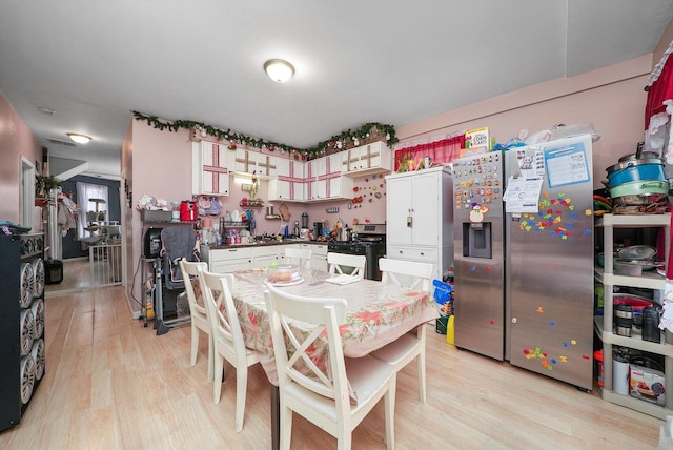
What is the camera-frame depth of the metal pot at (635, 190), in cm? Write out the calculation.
Edge pixels: (608, 190), (668, 186)
Actual size across the line of sight: about 38.1 cm
Size in the image = sqrt((668 - 608)^2 + (190 - 186)^2) = 60 px
Focal length: about 250 px
Distance = focal length * actual size / size in the image = 250 * 38.1 / 60 = 158.8 cm
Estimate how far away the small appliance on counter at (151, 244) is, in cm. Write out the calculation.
Edge pixels: (153, 227), (152, 258)
Actual size across the line of sight: about 37.8 cm
Size in the image = sqrt((153 - 152)^2 + (258 - 227)^2) = 31 px
Distance = focal length * actual size / size in the image = 250 * 37.8 / 31 = 304.8 cm
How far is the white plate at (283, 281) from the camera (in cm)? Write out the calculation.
Edge pixels: (266, 283), (304, 279)
Actual size across the line of sight: about 27.8 cm
Size in the image = sqrt((304 - 266)^2 + (283 - 279)^2) = 38 px
Distance = focal length * actual size / size in the image = 250 * 27.8 / 38 = 182.9 cm
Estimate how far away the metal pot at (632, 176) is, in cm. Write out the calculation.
Edge pixels: (607, 178), (664, 170)
Actual size across the line of sight: about 36.7 cm
Size in the image = sqrt((664 - 607)^2 + (178 - 170)^2) = 58 px
Distance = focal length * actual size / size in the image = 250 * 36.7 / 58 = 158.2 cm
